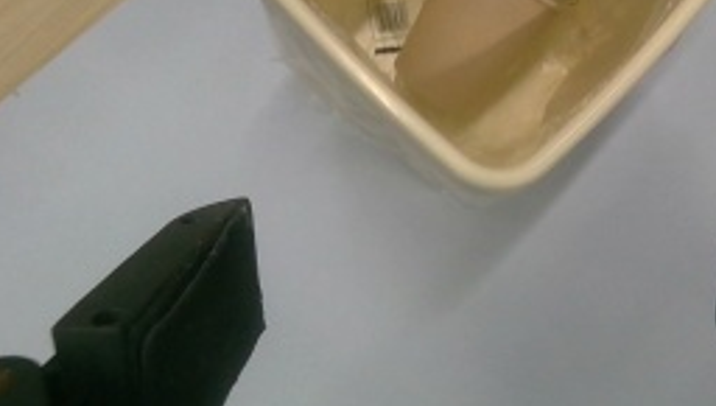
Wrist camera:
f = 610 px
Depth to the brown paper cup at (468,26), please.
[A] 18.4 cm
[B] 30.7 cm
[B]
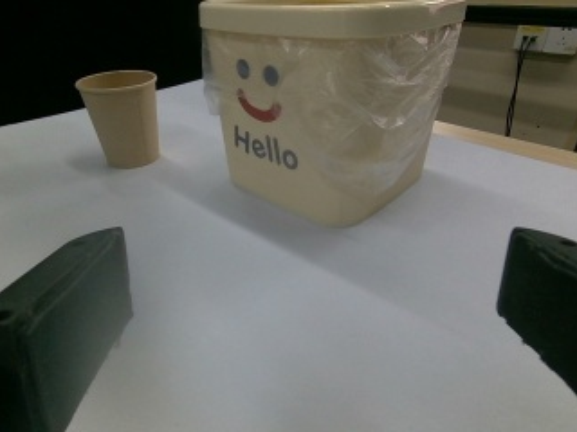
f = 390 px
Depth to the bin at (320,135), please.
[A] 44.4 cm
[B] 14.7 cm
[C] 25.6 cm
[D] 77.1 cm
[C]
